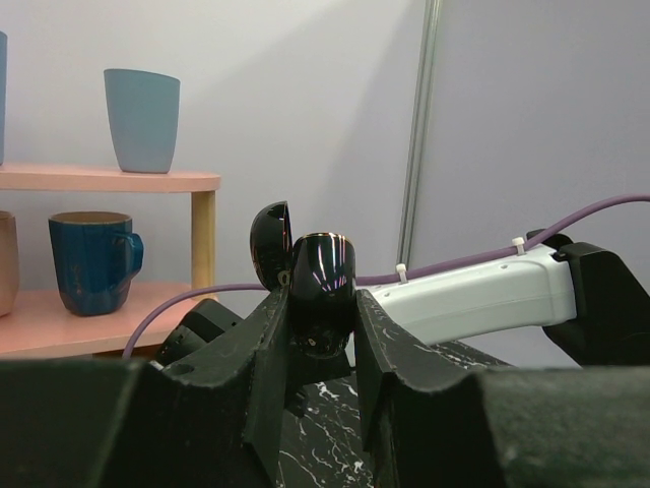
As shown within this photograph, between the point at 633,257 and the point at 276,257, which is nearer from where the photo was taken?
the point at 276,257

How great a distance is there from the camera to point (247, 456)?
0.07 metres

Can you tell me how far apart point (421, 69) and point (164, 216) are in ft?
2.38

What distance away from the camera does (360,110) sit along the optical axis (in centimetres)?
91.8

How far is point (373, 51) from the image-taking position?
2.956ft

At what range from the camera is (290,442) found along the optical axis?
552mm

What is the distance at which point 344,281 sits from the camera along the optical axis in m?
0.13

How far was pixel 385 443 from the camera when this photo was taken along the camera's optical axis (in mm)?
67

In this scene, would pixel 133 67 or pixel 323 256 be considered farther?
pixel 133 67

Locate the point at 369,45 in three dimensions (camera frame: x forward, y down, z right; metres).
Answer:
(0.891, -0.459, 0.097)

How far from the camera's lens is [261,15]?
72.7 centimetres

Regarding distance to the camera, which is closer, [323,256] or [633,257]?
[323,256]

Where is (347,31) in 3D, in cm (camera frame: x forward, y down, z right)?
(84.8, -46.7, 4.6)

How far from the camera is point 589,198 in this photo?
0.74 m

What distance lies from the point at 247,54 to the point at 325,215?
1.224 ft

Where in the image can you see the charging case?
(323, 280)

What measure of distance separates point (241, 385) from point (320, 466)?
1.715 ft

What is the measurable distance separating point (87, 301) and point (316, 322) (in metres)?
0.41
